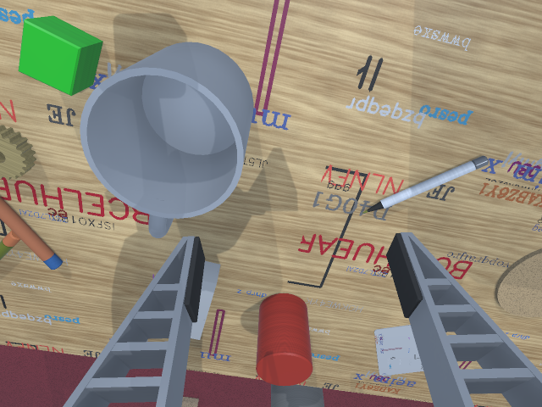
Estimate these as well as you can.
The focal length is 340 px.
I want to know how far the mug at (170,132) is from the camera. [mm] 232 millimeters.
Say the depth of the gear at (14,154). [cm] 23.4 centimeters.
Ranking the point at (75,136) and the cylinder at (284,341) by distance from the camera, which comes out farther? The cylinder at (284,341).
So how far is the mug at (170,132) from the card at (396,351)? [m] 0.324 meters.
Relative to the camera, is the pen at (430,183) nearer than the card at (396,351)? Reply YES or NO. YES.
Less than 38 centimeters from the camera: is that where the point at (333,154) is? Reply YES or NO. YES.
